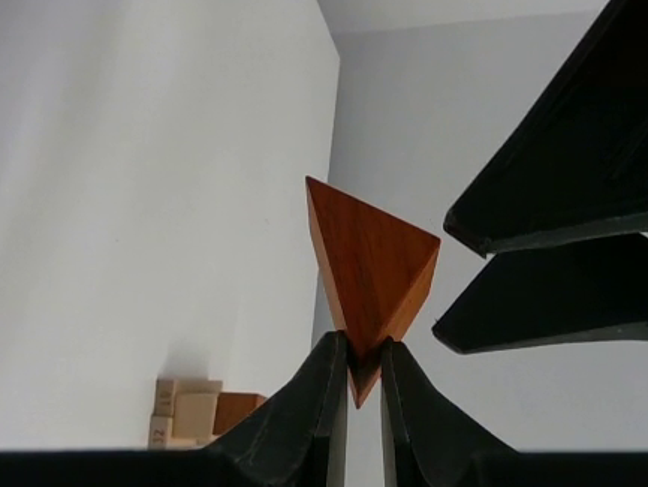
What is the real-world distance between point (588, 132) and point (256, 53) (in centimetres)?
50.8

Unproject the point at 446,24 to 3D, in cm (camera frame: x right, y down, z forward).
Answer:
(19.8, -35.1, 95.1)

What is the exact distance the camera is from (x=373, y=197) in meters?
0.873

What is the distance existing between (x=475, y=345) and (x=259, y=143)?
17.70 inches

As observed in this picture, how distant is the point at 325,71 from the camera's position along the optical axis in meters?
0.818

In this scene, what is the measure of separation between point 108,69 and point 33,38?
0.195 ft

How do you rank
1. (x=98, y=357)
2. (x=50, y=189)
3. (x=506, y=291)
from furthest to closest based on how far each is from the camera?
(x=98, y=357) > (x=50, y=189) > (x=506, y=291)

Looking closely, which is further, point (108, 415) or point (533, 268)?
point (108, 415)

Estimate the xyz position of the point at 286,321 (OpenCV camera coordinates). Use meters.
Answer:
(-0.041, 0.087, 0.656)

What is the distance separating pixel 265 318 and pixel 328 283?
1.522ft

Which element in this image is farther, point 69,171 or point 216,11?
point 216,11

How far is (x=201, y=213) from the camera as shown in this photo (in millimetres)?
483

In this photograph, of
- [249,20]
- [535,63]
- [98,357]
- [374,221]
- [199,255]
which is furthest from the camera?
[535,63]

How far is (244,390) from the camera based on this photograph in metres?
0.552

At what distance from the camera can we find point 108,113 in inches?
14.87

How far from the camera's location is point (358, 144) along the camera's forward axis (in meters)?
0.912

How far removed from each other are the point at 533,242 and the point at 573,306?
68mm

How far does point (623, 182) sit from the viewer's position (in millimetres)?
125

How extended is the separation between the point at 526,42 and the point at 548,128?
856 millimetres

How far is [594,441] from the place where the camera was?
26.50 inches

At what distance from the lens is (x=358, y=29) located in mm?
982

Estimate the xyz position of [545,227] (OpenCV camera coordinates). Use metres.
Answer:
(0.048, -0.004, 0.125)
